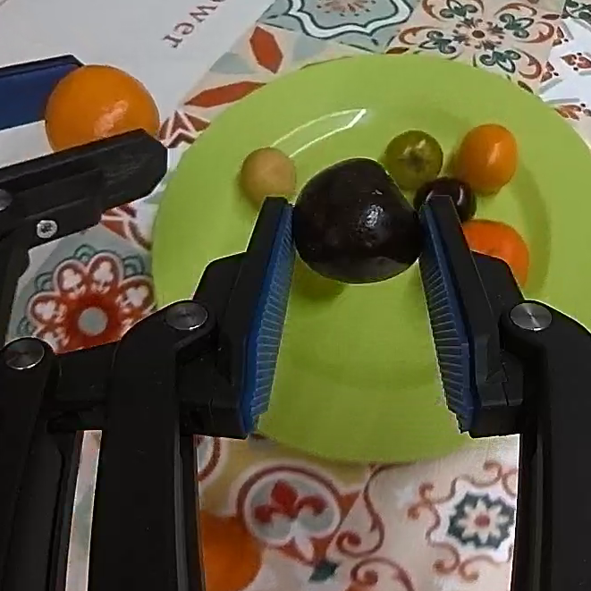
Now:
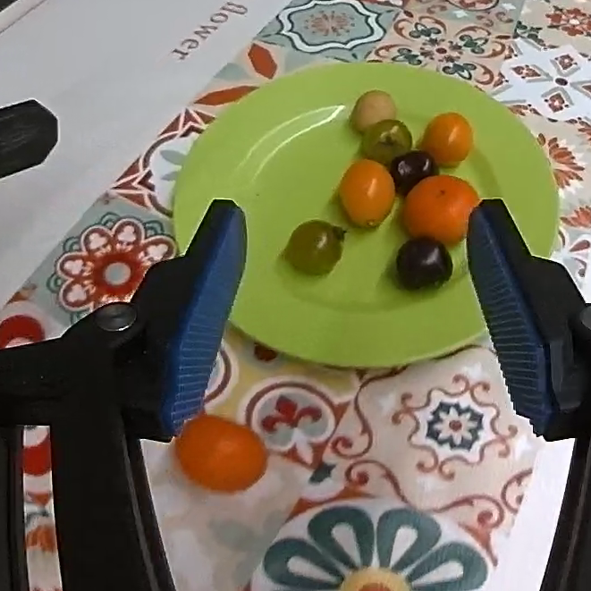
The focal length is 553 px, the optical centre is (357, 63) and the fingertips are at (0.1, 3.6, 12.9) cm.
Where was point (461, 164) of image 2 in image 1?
[503, 191]
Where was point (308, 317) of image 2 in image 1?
[312, 392]
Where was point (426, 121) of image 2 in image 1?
[461, 134]
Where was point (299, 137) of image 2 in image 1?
[309, 149]
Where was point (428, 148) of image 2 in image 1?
[463, 173]
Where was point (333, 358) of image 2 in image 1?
[343, 452]
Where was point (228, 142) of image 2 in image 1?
[223, 156]
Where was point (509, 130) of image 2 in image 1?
[560, 142]
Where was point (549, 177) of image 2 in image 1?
out of view
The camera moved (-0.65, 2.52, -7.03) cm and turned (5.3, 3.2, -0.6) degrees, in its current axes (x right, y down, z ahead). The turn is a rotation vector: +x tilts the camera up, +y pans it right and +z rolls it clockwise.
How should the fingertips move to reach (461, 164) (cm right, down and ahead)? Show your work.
In image 1: (503, 191)
Lens distortion: small
Corrected for the turn = (503, 191) rotated by (-5.3, -3.2, 0.6) degrees = (472, 246)
Shift in y = 246 - 164 = 82 px
Pixels from centre = 246 - 63 = 183 px
Depth = (focal length × move down - pixels from centre × move ahead) / shift = (553 × 2.52 - 183 × (-7.03)) / 82 = (1393.56 - (-1286.49)) / 82 = 2680.05 / 82 = 32.7 cm
Right of the camera ≈ 6.3 cm
Down from the camera ≈ 6.2 cm
Offset = (right, down, depth) - fingertips = (6.3, 6.2, 32.7) - (0.1, 3.6, 12.9) = (6.2, 2.6, 19.8) cm
Between the fingers? no
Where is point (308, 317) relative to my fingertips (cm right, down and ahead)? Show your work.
In image 1: (312, 392)
Lens distortion: too large to triangulate
Estimated depth ≈ 24.6 cm
Right of the camera ≈ -2.4 cm
Down from the camera ≈ 12.3 cm
Offset = (right, down, depth) - fingertips = (-2.4, 12.3, 24.6) - (0.1, 3.6, 12.9) = (-2.5, 8.7, 11.7) cm
Between the fingers? no
